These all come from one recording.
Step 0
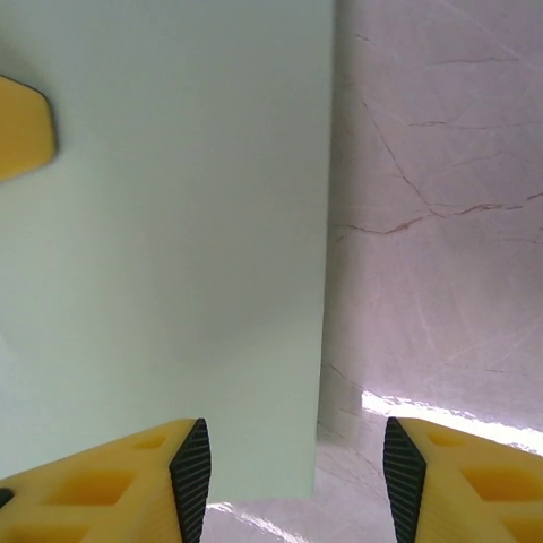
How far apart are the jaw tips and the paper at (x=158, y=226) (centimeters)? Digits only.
7.5
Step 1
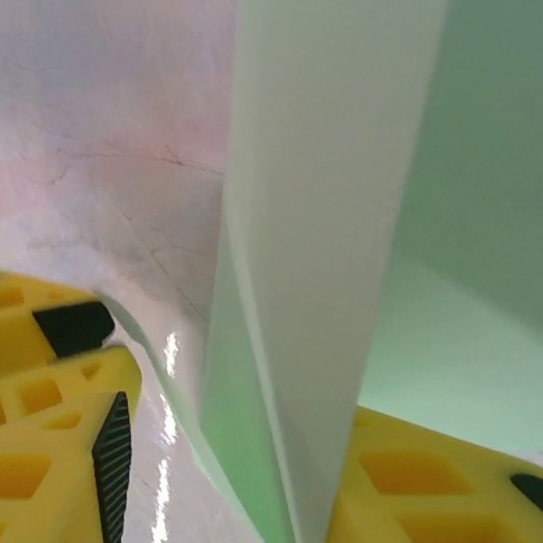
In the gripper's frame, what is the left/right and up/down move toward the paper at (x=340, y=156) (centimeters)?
2.9 right and 3.3 up
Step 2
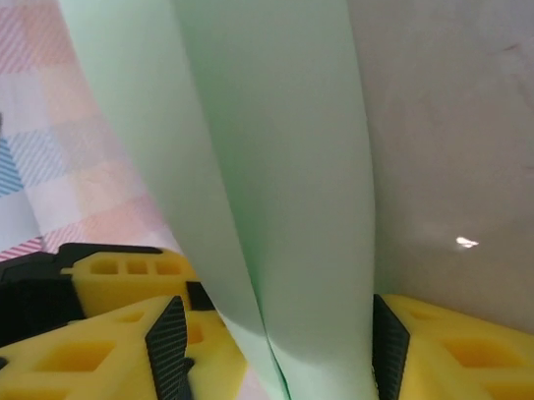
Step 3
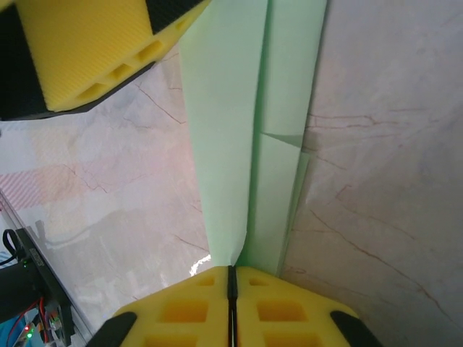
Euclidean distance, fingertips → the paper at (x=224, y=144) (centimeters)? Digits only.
4.5
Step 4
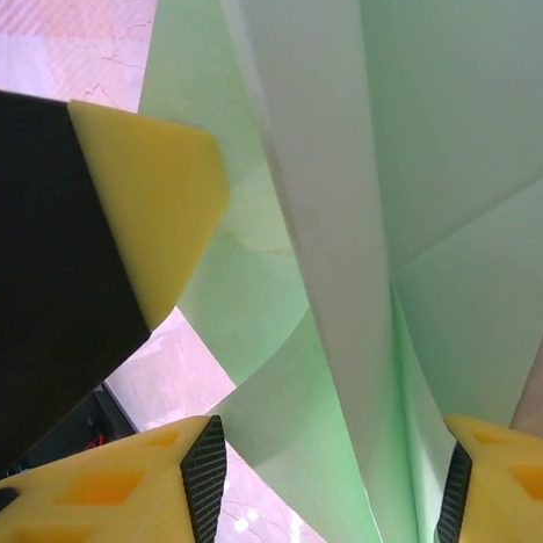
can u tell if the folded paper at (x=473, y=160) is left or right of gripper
right
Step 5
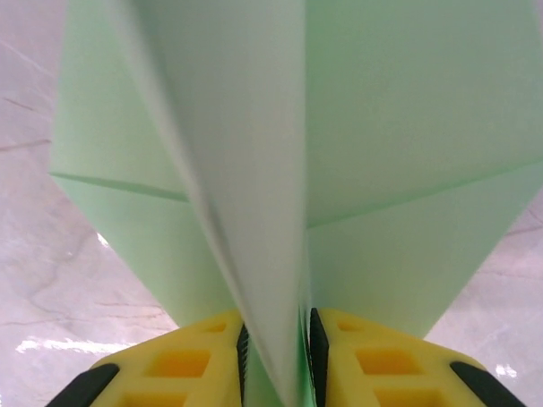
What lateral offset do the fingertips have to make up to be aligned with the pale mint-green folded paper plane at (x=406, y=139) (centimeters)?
2.9 right
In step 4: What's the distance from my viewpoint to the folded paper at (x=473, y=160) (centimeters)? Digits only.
8.4
